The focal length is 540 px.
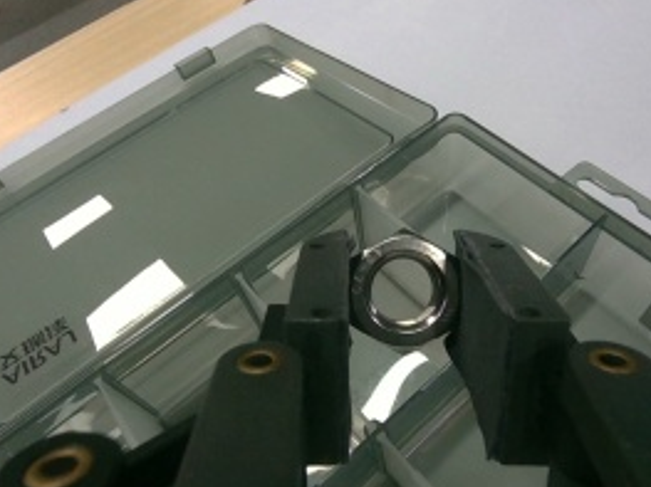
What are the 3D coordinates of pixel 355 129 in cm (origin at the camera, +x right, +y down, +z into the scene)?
(1.4, -5.1, 24.0)

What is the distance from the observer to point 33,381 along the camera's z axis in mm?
187

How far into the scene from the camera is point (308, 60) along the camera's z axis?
266 mm

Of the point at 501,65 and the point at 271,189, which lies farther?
the point at 501,65

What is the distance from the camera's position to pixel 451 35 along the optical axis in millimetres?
275

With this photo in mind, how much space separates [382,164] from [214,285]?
69 mm

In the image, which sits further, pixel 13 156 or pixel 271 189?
pixel 13 156

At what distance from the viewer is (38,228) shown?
0.236 m

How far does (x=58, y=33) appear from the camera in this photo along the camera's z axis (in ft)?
4.885

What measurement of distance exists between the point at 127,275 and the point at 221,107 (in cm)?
9.5

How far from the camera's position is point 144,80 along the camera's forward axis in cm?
28.8

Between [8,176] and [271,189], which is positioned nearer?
[271,189]

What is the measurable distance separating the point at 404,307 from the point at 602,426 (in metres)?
0.145

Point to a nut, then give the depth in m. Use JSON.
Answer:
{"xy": [404, 290], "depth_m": 0.195}

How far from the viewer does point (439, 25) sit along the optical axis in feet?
0.920

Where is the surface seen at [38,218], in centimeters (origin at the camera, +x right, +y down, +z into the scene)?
(-12.4, -1.1, 23.9)

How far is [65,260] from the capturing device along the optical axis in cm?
22.5

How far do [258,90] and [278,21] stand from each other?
6.3cm
